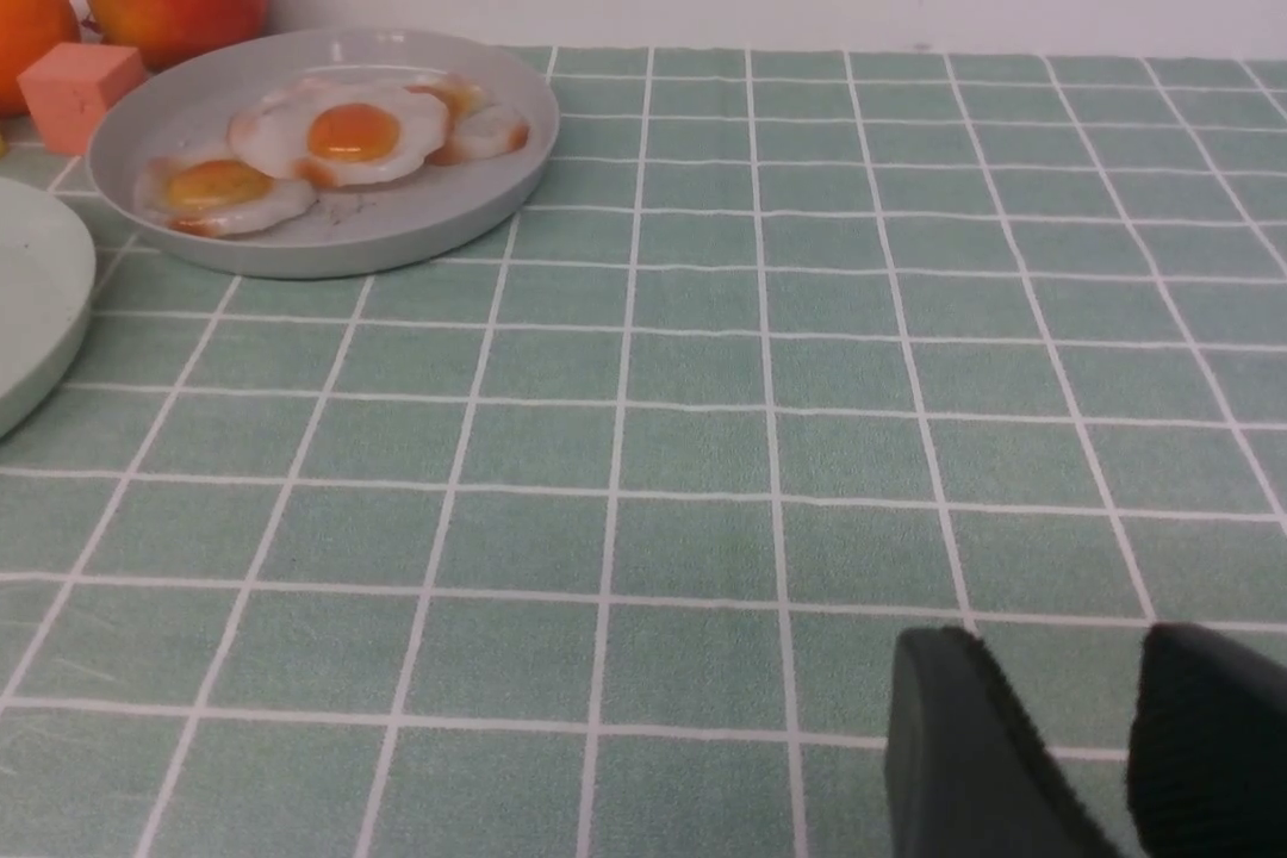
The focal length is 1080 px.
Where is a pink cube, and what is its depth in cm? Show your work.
Location: (75, 81)
Edges: (38, 130), (109, 45)
Apparent size = √((109 - 38)² + (130 - 45)²) = 111 px
Real size ≈ 4.7 cm
Depth = focal length × real size / apparent size = 1080 × 4.7 / 111 = 45.7 cm
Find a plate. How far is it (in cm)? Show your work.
Location: (372, 230)
Edges: (87, 160), (553, 147)
Apparent size = √((553 - 87)² + (160 - 147)²) = 466 px
Real size ≈ 18.2 cm
Depth = focal length × real size / apparent size = 1080 × 18.2 / 466 = 42.2 cm
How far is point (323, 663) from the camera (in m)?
0.274
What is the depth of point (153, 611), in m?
0.286
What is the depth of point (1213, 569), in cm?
29.7
